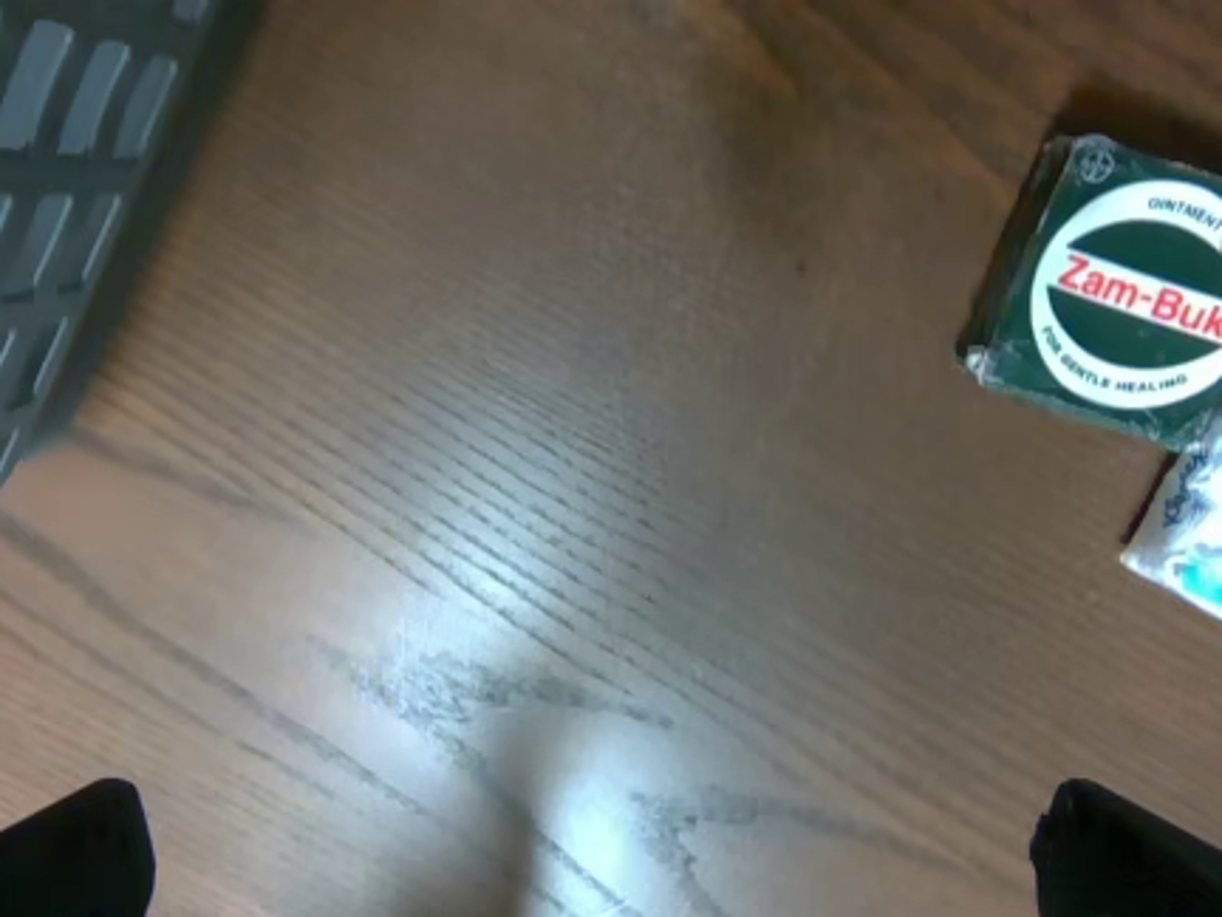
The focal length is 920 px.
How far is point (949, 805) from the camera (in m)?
0.297
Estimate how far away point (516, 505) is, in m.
0.291
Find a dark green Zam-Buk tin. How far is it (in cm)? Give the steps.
Pixel: (1152, 253)
Edges: (1097, 420), (1183, 165)
Size in pixels = √((1183 - 1097)² + (420 - 165)²) = 269 px
Actual size ≈ 6.4 cm
Distance = focal length × actual size / size in pixels = 920 × 6.4 / 269 = 21.9 cm
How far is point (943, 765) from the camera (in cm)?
29.4
